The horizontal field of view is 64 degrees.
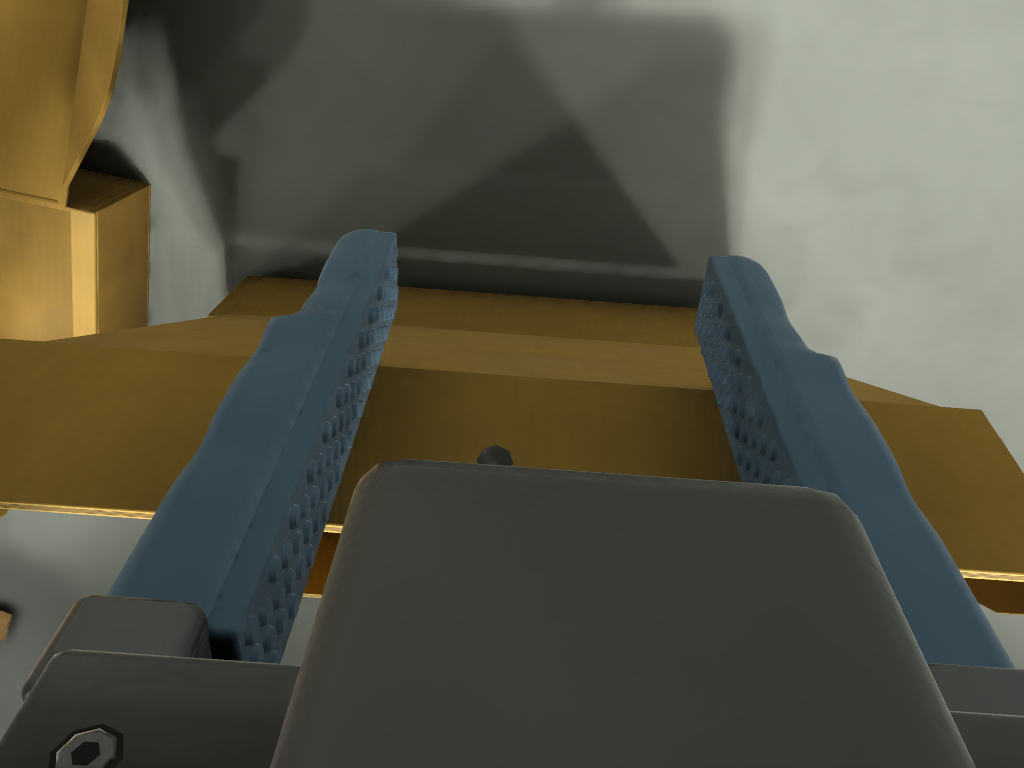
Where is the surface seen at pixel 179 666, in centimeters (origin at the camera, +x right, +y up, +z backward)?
(-2.5, -2.2, -6.3)

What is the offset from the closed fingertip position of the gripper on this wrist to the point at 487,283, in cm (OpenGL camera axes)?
(-1.7, 1.9, -16.2)

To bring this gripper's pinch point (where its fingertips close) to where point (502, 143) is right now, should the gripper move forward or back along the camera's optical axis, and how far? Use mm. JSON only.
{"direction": "forward", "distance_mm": 138}

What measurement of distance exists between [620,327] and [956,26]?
15.4cm

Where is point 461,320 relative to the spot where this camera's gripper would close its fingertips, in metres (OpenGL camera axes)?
(-0.026, 0.002, -0.134)

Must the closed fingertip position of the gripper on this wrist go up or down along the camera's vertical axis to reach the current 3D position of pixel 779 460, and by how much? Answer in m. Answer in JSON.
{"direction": "down", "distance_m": 0.031}

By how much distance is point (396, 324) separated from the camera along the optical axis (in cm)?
29.4

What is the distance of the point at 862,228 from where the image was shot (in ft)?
1.034

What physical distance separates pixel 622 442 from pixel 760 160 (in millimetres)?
194

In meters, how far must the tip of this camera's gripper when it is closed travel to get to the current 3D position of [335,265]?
0.044

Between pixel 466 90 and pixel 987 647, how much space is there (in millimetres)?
260

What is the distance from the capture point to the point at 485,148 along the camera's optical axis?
0.306 metres

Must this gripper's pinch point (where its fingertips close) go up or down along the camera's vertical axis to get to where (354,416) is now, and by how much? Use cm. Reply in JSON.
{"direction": "down", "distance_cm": 2.6}

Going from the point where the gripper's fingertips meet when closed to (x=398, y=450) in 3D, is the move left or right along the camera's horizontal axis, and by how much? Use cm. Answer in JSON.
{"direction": "left", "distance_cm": 2.8}

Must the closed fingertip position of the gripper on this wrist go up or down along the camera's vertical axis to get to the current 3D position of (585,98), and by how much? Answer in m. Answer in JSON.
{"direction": "up", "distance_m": 0.082}

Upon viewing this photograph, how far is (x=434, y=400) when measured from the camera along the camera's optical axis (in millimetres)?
158

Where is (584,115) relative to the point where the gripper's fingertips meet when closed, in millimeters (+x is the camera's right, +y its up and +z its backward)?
(19, 77, -133)

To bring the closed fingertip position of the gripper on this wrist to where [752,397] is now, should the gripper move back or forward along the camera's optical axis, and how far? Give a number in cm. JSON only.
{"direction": "back", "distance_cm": 4.0}

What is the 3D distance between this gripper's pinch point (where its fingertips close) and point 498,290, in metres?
0.164

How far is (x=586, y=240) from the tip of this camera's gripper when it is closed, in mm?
158
